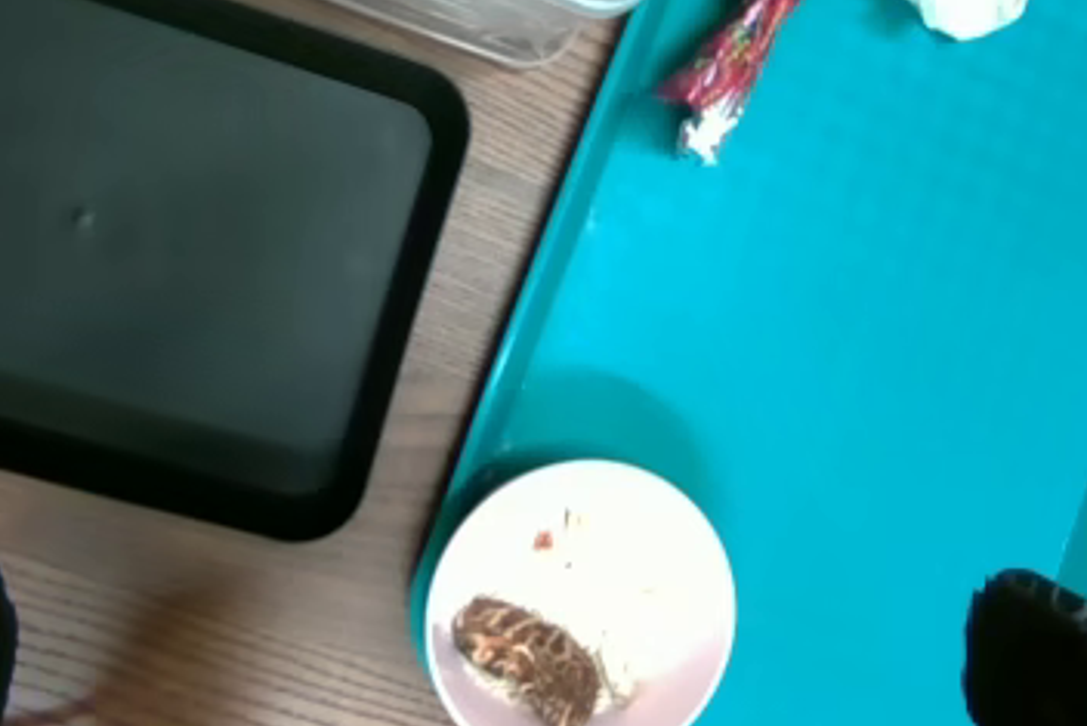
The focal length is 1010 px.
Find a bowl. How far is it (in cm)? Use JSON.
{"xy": [585, 545], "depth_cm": 41.0}
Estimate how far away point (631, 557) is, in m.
0.411
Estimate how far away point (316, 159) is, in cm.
40.7
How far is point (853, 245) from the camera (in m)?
0.448
